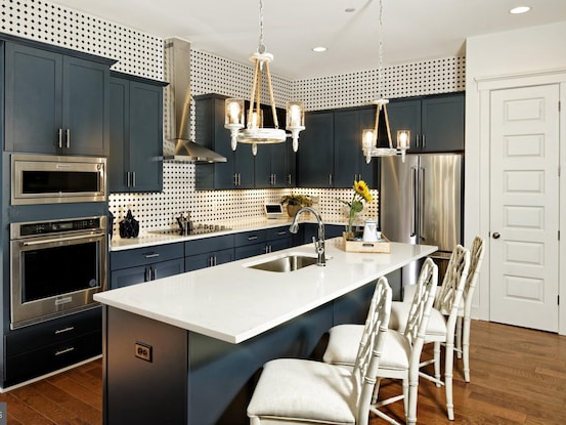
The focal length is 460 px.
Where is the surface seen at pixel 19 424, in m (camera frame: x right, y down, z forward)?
(-1.58, 1.27, 2.71)

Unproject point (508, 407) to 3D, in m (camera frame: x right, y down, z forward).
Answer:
(1.47, 1.27, 3.06)

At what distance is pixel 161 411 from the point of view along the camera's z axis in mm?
2010

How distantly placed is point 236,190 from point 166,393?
4225 mm

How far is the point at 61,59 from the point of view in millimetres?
3375

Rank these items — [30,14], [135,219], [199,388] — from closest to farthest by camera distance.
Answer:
1. [199,388]
2. [30,14]
3. [135,219]

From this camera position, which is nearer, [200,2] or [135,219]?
[200,2]

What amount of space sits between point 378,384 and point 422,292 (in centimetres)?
74

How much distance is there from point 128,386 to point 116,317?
0.33 metres

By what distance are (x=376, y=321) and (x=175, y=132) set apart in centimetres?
346

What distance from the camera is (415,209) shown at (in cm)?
535

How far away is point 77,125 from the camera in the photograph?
3.50 meters

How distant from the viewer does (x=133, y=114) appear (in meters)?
4.26

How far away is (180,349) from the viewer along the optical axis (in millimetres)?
1925

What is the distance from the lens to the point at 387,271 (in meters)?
3.01

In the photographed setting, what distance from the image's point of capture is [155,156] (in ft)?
14.8

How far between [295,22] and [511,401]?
3.64m

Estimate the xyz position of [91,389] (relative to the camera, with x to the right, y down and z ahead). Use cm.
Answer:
(-135, 125, 319)

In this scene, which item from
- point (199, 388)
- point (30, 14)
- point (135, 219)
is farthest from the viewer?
point (135, 219)

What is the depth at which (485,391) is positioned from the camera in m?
3.28

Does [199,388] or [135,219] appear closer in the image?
[199,388]

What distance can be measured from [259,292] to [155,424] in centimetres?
77

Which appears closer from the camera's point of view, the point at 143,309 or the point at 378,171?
the point at 143,309
